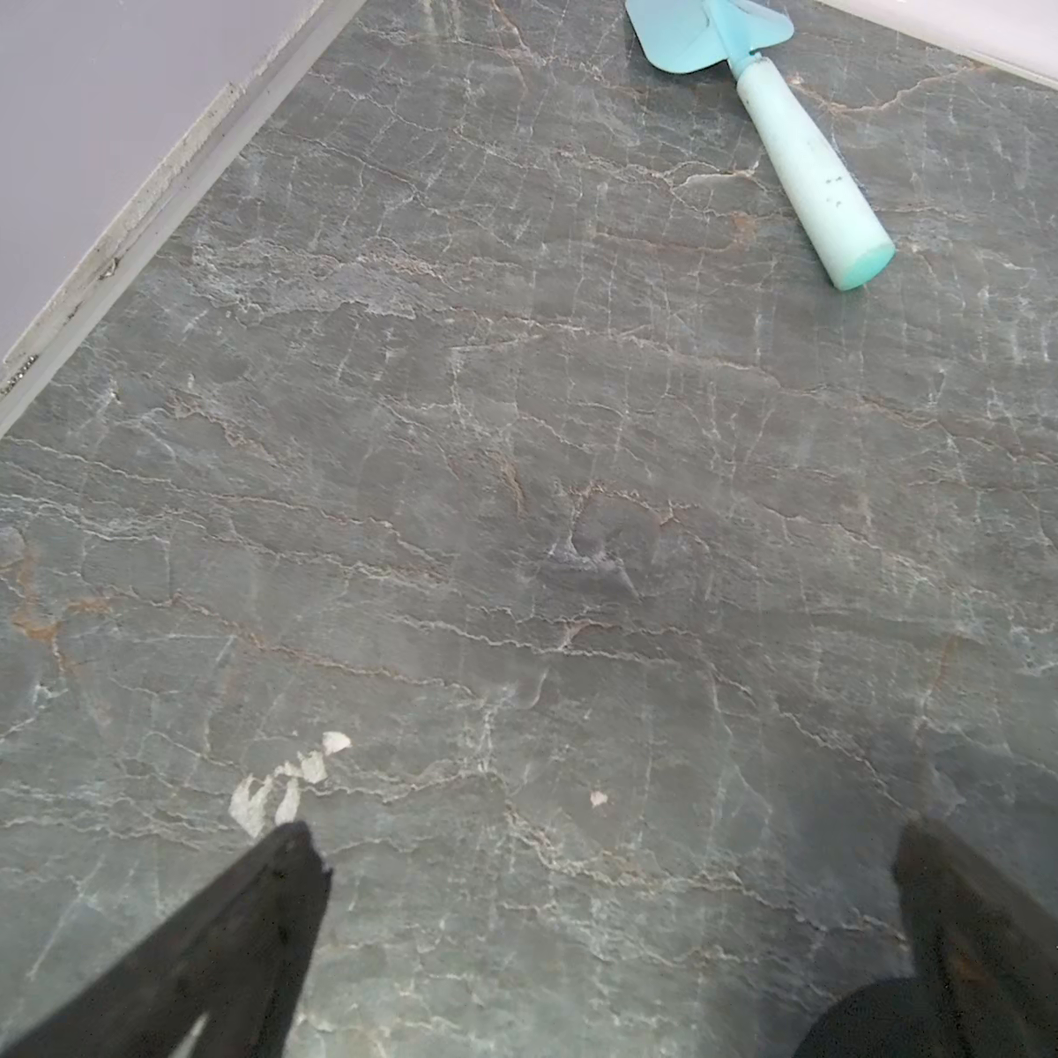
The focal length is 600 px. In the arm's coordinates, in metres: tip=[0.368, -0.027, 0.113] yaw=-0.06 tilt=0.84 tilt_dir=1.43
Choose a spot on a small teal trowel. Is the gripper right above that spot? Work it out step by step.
Small teal trowel: at (691, 34)
Going straight down, the gripper lands at: (569, 813)
Gap right in the picture ≈ 0.051 m
Gap up in the picture ≈ 0.306 m
Picture right, in the arm's axes = (cos(yaw), sin(yaw)) = (cos(-0.06), sin(-0.06)) = (0.998, -0.060)
Picture up, in the arm's axes = (-sin(yaw), cos(yaw)) = (0.060, 0.998)
Move = gap right * picture right + gap up * picture up = 0.051 * (0.998, -0.060) + 0.306 * (0.060, 0.998) = (0.069, 0.302) m
New position = tip + move = (0.368, -0.027) + (0.069, 0.302) = (0.437, 0.275) m
Distance to move = sqrt(0.069^2 + 0.302^2) = 0.310 m
Lined up (within 0.02 m)? 0.310 >= 0.02, so no
